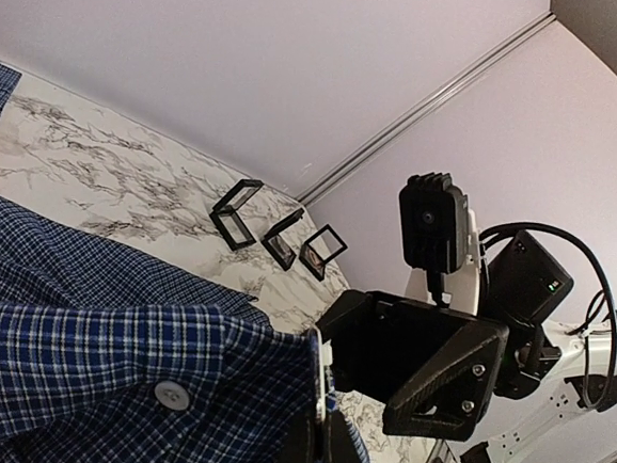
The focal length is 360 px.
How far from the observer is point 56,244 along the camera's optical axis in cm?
26.2

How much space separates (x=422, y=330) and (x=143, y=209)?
0.362 meters

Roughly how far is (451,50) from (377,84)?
0.223 m

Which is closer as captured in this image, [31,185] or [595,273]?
[31,185]

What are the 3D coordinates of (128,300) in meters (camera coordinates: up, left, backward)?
(-0.061, 0.162, -0.293)

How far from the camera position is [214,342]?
0.105 meters

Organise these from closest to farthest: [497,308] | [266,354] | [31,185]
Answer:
[266,354] → [497,308] → [31,185]

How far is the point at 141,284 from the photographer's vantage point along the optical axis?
307 mm

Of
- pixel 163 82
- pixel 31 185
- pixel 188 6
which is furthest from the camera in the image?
pixel 163 82

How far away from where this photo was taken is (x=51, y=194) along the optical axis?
30.2 cm

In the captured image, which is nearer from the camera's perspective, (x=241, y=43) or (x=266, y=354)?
(x=266, y=354)

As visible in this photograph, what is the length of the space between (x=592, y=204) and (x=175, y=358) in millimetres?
908

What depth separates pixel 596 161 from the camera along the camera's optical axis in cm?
66.9

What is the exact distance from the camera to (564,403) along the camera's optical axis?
0.392 m

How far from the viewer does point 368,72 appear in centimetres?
72.5

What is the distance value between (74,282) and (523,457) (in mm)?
661

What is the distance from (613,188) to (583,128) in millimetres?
169

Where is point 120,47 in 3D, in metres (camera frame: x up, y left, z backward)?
(0.268, 0.275, -0.430)

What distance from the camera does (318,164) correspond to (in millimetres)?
934

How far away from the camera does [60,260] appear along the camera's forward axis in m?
0.252

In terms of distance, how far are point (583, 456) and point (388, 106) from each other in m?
0.989

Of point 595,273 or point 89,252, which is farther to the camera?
point 595,273

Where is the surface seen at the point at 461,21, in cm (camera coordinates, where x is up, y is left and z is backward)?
(49.3, -35.5, -69.4)
